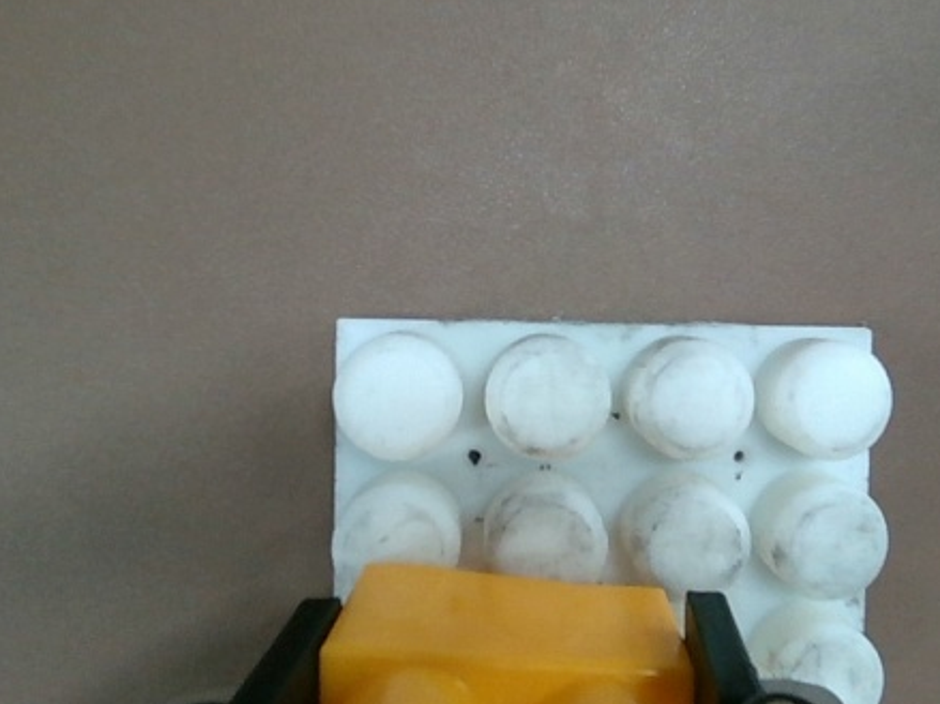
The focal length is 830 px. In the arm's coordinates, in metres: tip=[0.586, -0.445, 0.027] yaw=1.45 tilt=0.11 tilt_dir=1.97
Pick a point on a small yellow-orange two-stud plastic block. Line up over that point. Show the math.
Small yellow-orange two-stud plastic block: at (482, 698)
Where the gripper would land: (515, 630)
Error right in the picture ≈ -0.006 m
Error up in the picture ≈ 0.000 m
Picture right, in the arm's axes = (cos(yaw), sin(yaw)) = (cos(1.45), sin(1.45)) = (0.121, 0.993)
Picture up, in the arm's axes = (-sin(yaw), cos(yaw)) = (-0.993, 0.121)
Move = error right * picture right + error up * picture up = -0.006 * (0.121, 0.993) + 0.000 * (-0.993, 0.121) = (-0.001, -0.006) m
New position = tip + move = (0.586, -0.445) + (-0.001, -0.006) = (0.585, -0.451) m
Distance to move = sqrt((-0.001)^2 + (-0.006)^2) = 0.006 m
Lined up before moving (within 0.02 m)? 0.006 < 0.02, so yes
